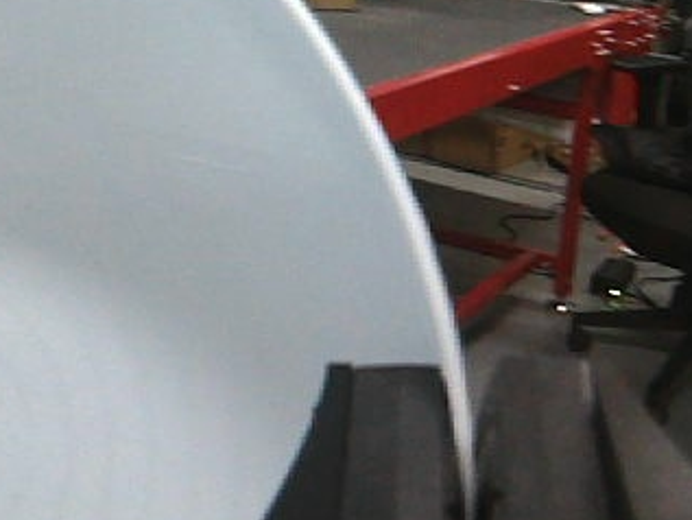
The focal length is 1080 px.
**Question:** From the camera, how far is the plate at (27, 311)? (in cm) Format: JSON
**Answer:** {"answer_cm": 16.6}

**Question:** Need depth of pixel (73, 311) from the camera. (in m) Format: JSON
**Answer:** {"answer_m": 0.163}

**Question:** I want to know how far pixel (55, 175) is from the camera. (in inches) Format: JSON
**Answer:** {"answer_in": 6.3}

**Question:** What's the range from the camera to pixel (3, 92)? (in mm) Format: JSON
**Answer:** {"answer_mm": 161}

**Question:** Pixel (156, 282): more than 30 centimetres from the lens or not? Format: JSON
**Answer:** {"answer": false}

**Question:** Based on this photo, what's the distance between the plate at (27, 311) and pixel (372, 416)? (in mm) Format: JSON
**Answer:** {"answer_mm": 80}

